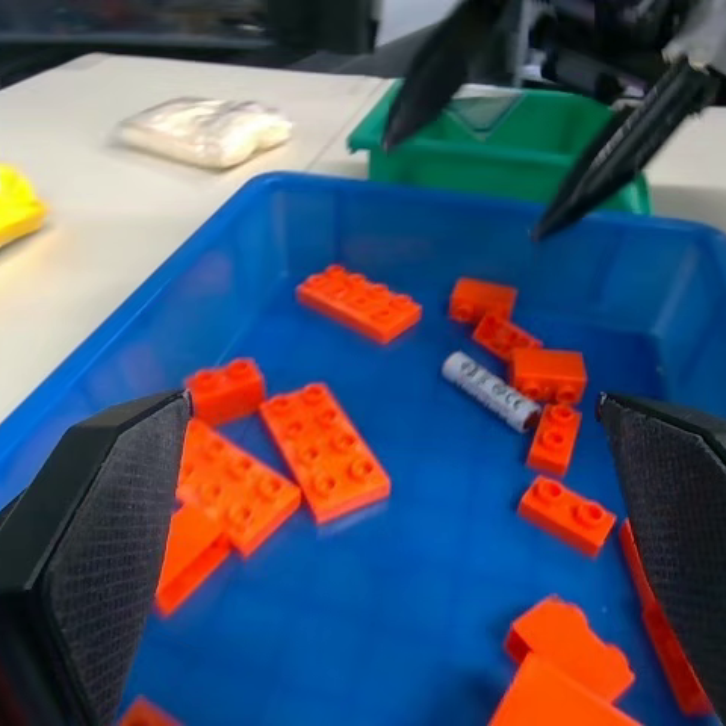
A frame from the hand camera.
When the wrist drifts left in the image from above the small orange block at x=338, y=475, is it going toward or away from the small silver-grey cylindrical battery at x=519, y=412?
away from
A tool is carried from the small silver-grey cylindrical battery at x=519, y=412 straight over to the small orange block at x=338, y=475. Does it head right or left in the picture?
left
